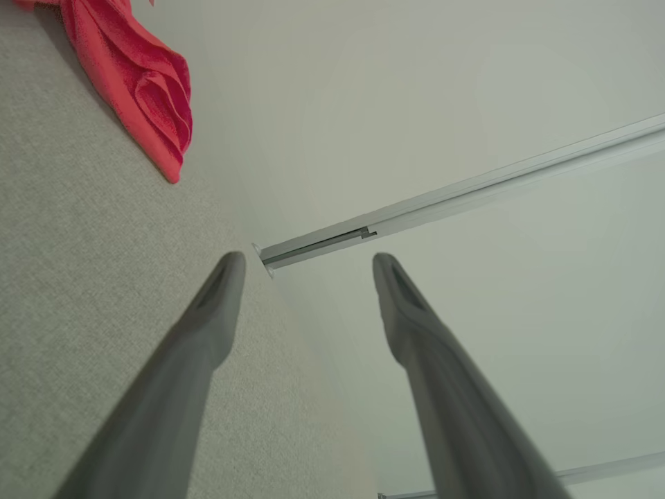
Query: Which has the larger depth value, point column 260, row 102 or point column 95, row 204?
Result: Point column 260, row 102.
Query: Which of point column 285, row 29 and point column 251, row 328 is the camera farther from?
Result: Point column 285, row 29.
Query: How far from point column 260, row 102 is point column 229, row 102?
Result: 5.9 cm.
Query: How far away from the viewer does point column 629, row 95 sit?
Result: 61.7 cm.
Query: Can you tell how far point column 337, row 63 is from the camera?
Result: 59.9 cm.
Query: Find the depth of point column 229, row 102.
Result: 63.1 cm.
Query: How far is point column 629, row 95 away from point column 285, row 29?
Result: 64.4 cm.
